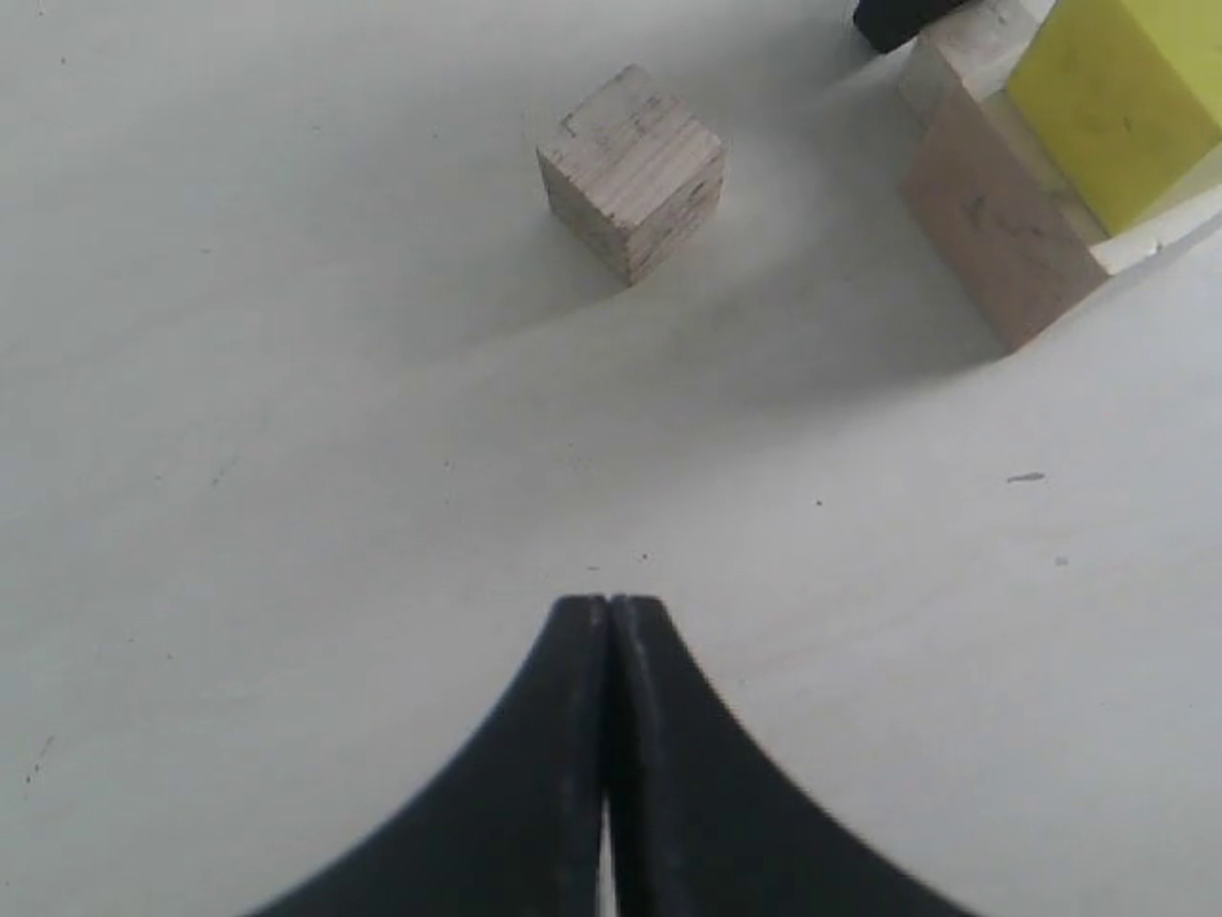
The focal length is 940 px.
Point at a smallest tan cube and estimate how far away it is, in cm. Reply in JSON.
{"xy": [634, 170], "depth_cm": 33.7}
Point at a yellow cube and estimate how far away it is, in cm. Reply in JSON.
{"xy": [1117, 77], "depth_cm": 25.7}
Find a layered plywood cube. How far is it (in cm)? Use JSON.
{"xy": [1003, 214], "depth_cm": 32.2}
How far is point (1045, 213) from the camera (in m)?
0.30
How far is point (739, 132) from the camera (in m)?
0.39
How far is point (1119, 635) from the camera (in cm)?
33.7
